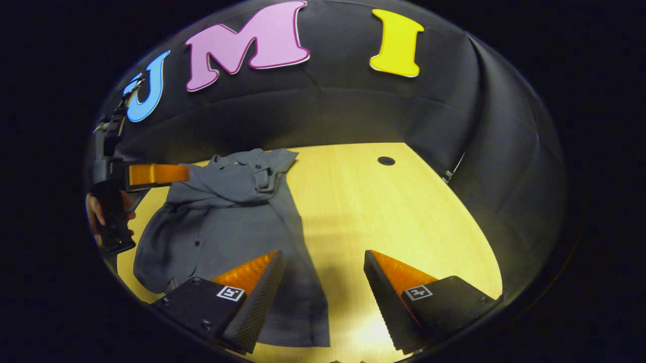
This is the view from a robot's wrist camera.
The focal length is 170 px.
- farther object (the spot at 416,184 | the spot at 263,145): spot at 263,145
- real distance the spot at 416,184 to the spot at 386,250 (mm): 220
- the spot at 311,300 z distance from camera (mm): 166
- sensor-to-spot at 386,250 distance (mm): 228
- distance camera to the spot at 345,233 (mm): 266
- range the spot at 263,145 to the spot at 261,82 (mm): 253
